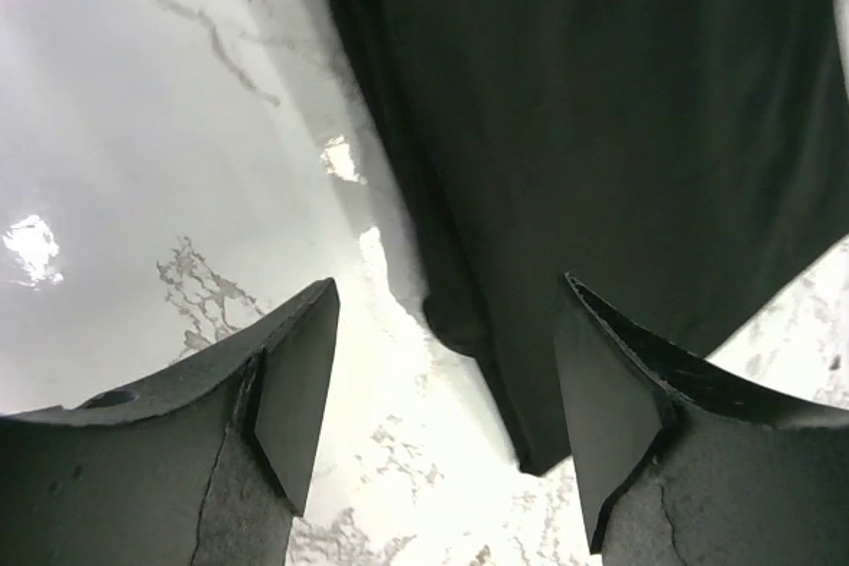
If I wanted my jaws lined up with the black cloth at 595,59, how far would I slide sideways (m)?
Maybe 0.053 metres to the right.

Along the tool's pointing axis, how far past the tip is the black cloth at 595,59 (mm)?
The black cloth at 595,59: 87 millimetres.

